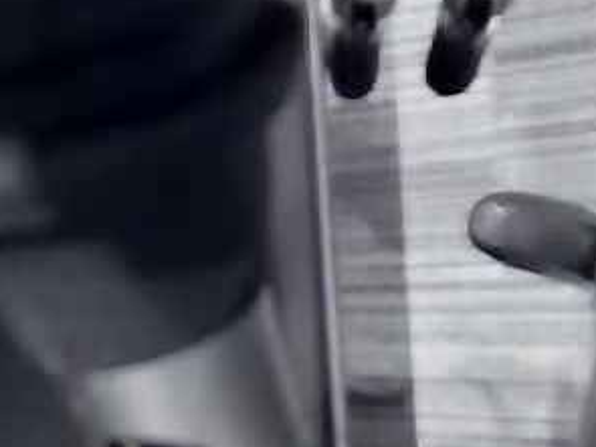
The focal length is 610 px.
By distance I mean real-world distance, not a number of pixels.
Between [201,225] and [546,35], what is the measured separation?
1.813ft

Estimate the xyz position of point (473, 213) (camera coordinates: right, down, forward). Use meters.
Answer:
(0.165, -0.011, 0.567)

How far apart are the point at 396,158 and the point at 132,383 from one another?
54.4 cm

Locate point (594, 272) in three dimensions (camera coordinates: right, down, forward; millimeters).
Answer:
(258, 41, 526)

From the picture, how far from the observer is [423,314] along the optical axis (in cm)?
59.3

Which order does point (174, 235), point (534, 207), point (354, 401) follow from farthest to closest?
point (354, 401)
point (534, 207)
point (174, 235)

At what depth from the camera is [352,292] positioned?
24.36 inches

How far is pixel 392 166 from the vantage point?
0.594m

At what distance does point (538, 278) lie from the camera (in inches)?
21.70

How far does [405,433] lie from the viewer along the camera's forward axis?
0.609 meters

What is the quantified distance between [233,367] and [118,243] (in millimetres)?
21

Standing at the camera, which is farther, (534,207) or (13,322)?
(534,207)

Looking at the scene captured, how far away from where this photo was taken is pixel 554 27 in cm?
53.1

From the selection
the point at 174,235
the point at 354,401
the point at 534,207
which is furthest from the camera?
the point at 354,401

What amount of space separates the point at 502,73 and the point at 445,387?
0.301m

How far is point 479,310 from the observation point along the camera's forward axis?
22.57 inches

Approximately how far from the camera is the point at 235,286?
67mm

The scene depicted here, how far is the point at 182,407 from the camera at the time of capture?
0.068m

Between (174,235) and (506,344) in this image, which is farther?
(506,344)

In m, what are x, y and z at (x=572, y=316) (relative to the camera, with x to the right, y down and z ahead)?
(0.246, 0.082, 0.544)

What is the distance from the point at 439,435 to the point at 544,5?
415 mm

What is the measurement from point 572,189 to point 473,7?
43.6 centimetres

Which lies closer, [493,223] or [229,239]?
[229,239]
